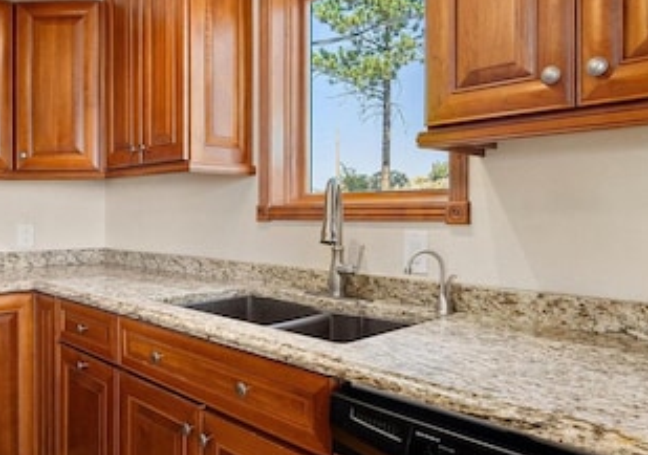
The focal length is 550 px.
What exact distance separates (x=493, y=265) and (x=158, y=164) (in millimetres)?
1260

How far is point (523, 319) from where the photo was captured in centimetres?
152

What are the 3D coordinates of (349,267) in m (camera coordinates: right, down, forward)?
(0.07, 0.14, 1.88)

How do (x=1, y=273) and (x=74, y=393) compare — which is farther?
(x=1, y=273)

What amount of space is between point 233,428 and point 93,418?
2.50 feet

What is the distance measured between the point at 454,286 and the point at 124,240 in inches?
70.3

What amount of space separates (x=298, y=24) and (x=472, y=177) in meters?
0.99

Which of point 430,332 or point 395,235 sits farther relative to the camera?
point 395,235

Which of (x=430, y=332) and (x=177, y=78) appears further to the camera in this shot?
(x=177, y=78)

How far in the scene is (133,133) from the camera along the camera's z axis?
2.22 meters

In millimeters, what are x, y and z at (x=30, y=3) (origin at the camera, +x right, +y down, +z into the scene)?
(-1345, -1021, 2353)

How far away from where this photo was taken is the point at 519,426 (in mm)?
866

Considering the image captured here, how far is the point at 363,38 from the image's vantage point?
206cm

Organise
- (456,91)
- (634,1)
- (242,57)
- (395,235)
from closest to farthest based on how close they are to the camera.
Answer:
1. (634,1)
2. (456,91)
3. (395,235)
4. (242,57)

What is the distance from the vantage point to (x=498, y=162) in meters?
1.59

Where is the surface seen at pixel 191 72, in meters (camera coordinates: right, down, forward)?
(-0.50, -0.57, 1.99)

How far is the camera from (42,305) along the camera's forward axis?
2.04 meters

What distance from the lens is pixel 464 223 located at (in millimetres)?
1655

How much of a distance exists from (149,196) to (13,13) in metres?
1.02

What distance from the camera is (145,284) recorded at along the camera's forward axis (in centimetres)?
210

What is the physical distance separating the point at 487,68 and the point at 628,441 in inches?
30.7

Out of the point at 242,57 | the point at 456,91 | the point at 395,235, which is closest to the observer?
the point at 456,91

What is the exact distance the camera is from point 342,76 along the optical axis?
211 cm
